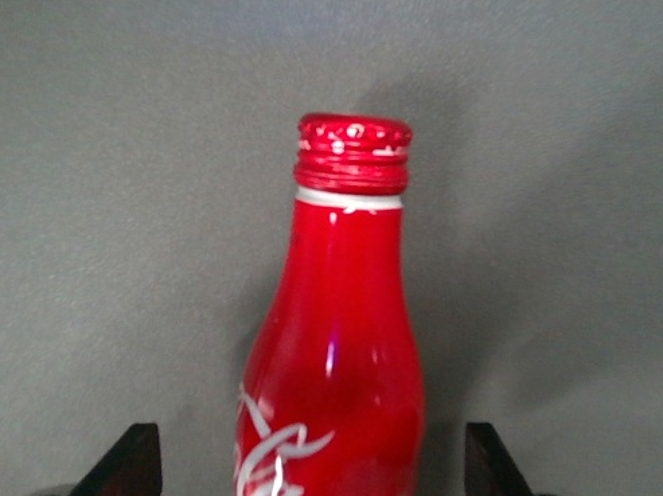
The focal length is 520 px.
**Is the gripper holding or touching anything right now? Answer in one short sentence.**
No, its two dark fingers are apart and don't appear to be touching anything.

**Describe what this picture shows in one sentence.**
A shiny red bottle with a red screw cap and white script lettering is seen against a plain grey surface, with two dark gripper fingers at the bottom edge.

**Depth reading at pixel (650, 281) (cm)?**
14.8 centimeters

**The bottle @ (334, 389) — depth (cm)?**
11.6 centimeters

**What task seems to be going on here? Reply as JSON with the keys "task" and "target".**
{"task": "probably lining up to grasp an object", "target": "red bottle"}

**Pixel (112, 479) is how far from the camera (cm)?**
11.2 centimeters

